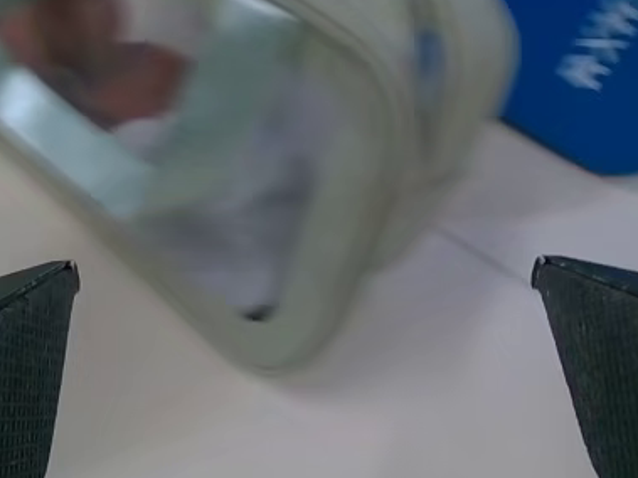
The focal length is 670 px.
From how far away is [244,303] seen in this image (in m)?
0.236

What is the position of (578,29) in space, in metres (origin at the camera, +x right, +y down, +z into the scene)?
(0.138, -0.113, 0.374)

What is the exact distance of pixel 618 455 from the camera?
0.084m

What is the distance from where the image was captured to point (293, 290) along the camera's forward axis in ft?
0.711

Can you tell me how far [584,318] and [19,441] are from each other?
7.3 centimetres

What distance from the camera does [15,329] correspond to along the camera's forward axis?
0.239 ft

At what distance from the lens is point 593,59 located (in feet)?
1.242

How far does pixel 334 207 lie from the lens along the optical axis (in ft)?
0.632

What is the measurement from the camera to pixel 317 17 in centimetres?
16.4

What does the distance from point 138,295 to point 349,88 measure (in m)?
0.145

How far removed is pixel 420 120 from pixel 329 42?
0.101 ft

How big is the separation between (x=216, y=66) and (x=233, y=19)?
1.7cm

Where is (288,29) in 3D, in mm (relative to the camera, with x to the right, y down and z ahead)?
(-8, -53, 168)

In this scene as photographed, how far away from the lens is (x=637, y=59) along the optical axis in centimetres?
36.8

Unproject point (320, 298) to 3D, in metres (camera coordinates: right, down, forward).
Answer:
(0.000, 0.019, 0.213)

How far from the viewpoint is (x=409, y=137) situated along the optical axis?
172 mm
